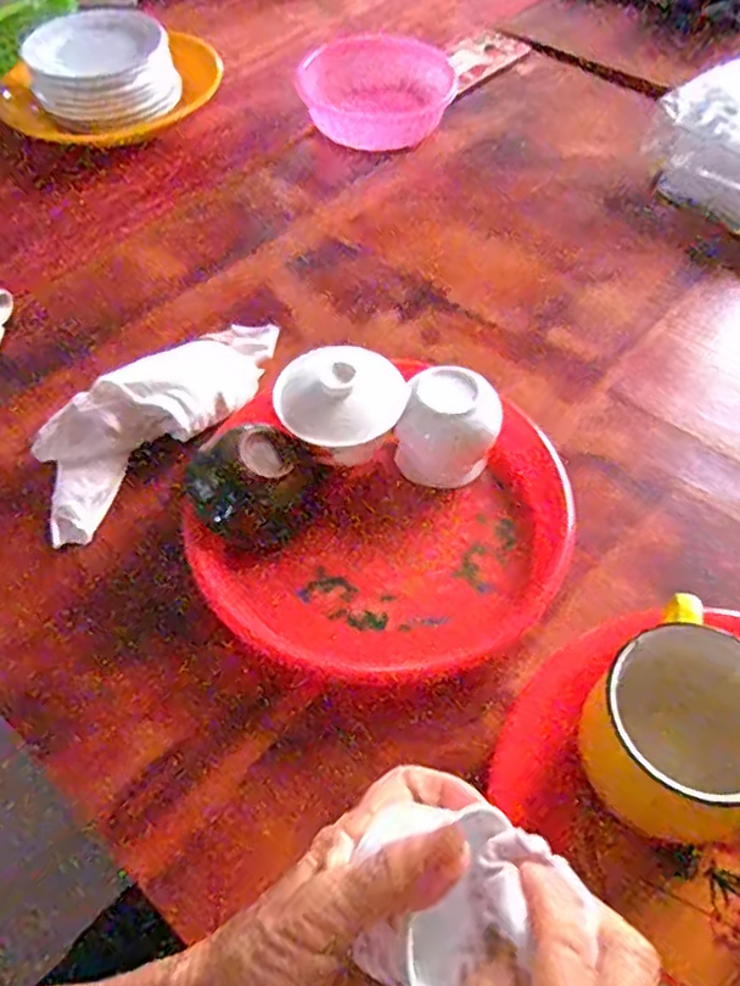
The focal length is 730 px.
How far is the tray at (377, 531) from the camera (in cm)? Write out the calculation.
Opposite edges: (211, 610), (573, 498)
True span: about 26.0 cm
Span in the image = sqrt((573 - 211)^2 + (610 - 498)^2) = 379 px
Distance from the camera = focal length * true span / span in the image = 730 * 26.0 / 379 = 50.1 cm
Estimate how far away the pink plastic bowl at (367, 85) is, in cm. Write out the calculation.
Opposite edges: (296, 88), (457, 88)
True span: about 18.0 cm
Span in the image = 457 - 296 = 161 px
Distance from the camera = focal length * true span / span in the image = 730 * 18.0 / 161 = 81.6 cm
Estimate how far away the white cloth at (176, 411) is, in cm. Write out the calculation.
Opposite edges: (50, 529), (278, 327)
True span: about 22.8 cm
Span in the image = sqrt((278 - 50)^2 + (529 - 327)^2) = 305 px
Distance from the camera = focal length * true span / span in the image = 730 * 22.8 / 305 = 54.6 cm
